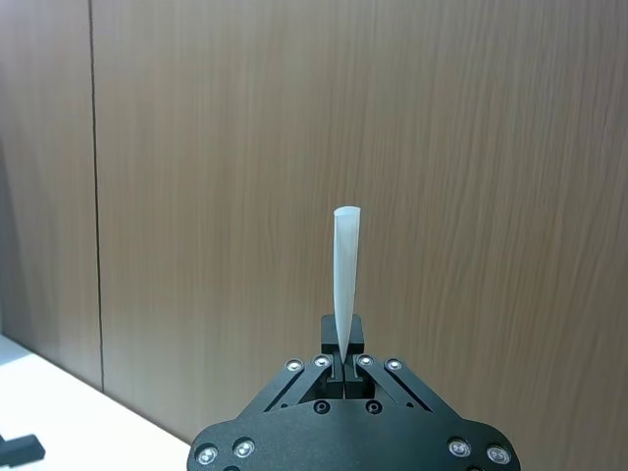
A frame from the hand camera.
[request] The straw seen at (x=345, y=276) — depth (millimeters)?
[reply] about 139 millimeters
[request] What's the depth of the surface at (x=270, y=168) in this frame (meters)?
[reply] about 0.419 meters
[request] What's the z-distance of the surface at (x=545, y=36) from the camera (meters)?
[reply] about 0.283 meters
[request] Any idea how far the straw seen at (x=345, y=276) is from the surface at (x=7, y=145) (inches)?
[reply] about 32.2 inches
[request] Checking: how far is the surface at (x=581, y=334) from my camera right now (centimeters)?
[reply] about 29.8 centimeters
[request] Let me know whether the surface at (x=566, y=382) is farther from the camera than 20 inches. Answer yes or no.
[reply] no
